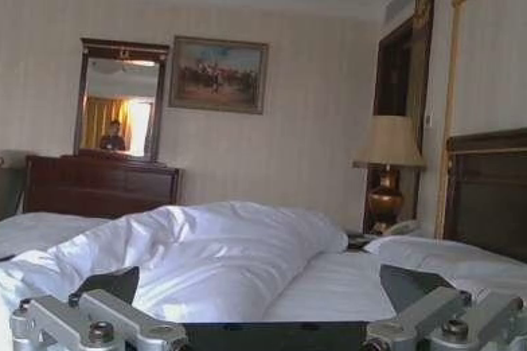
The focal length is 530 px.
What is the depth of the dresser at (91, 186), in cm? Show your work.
True span ≈ 113.1 cm
Edge pixels: (27, 181), (176, 193)
Span in the image = sqrt((176 - 27)^2 + (193 - 181)^2) = 149 px
Distance from the camera = focal length * true span / span in the image = 530 * 113.1 / 149 = 402.3 cm
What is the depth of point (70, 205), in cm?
399.6
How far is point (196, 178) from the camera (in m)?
4.474
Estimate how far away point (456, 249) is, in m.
2.181
